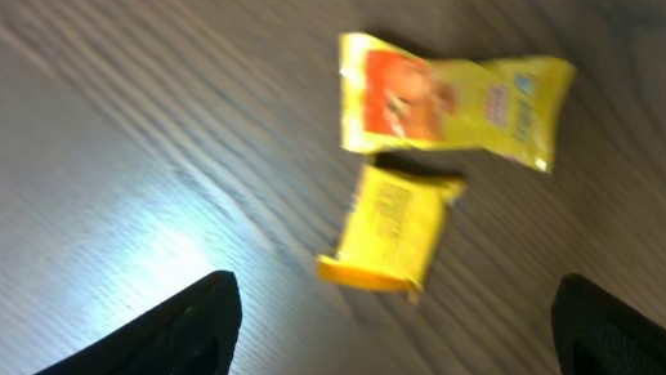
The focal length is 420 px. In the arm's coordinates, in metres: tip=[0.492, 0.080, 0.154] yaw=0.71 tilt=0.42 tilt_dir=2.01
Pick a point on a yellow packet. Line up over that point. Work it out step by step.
Yellow packet: at (397, 215)
Spot straight below the gripper: (362, 193)
Offset right in the image ≈ 0.020 m
Offset up in the image ≈ -0.012 m
Image right, in the arm's axes = (cos(yaw), sin(yaw)) = (cos(0.71), sin(0.71)) = (0.758, 0.652)
Image up, in the arm's axes = (-sin(yaw), cos(yaw)) = (-0.652, 0.758)
Move = offset right × image right + offset up × image up = 0.020 × (0.758, 0.652) + (-0.012) × (-0.652, 0.758) = (0.023, 0.004) m
Goal = tip + move = (0.492, 0.080) + (0.023, 0.004) = (0.515, 0.084) m
Length of the move = √(0.023² + 0.004²) = 0.023 m
Lined up already (within 0.02 m)? 0.023 ≥ 0.02, so no
